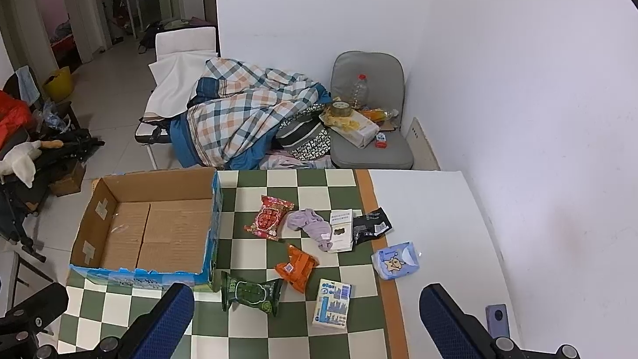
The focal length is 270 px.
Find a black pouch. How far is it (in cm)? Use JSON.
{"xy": [371, 223], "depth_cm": 65.8}
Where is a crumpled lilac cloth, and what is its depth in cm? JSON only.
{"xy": [313, 226], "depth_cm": 61.5}
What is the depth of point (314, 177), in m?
0.747
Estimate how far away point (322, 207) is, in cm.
69.3
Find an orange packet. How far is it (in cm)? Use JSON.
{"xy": [297, 267], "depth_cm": 54.7}
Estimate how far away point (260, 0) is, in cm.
96.5
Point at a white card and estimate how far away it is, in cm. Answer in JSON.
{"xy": [342, 231], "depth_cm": 62.1}
